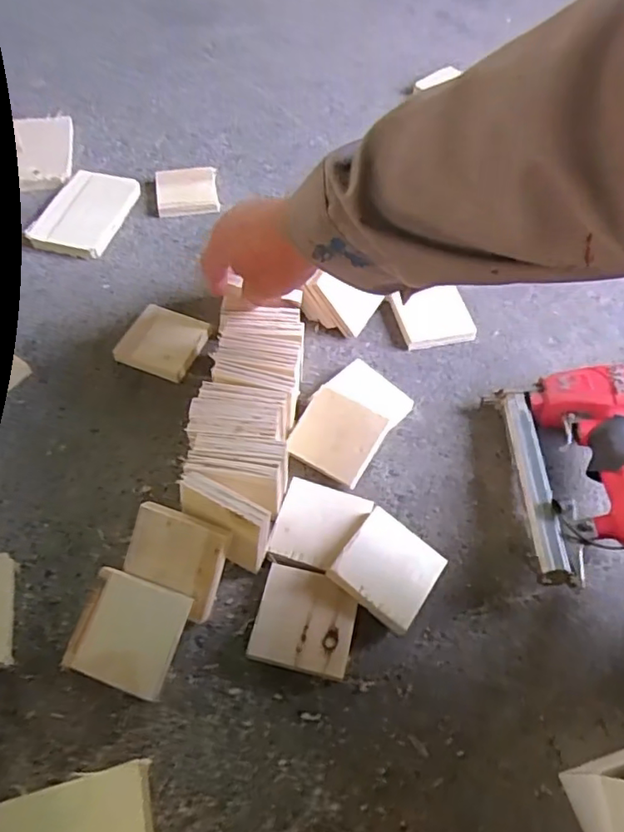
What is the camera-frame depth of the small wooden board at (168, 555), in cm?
45.6
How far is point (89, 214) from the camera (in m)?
0.69
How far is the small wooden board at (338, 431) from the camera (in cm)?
53.6
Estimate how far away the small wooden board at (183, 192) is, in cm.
73.6
